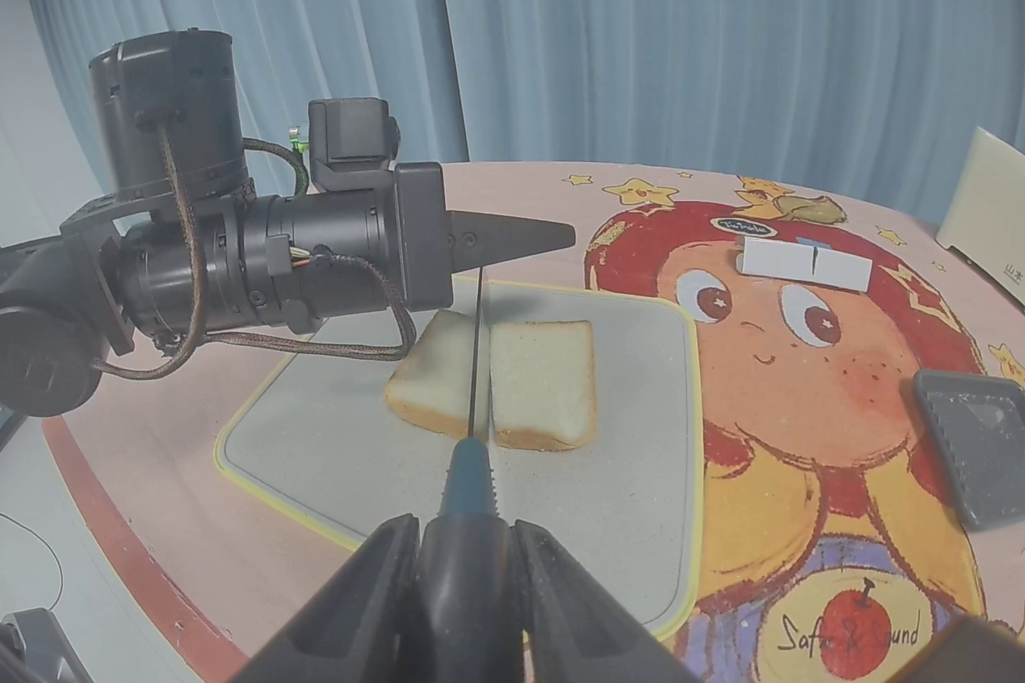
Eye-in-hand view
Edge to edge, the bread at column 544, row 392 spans 5.3 centimeters.
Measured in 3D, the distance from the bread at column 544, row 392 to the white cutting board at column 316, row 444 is 12.6 centimeters.
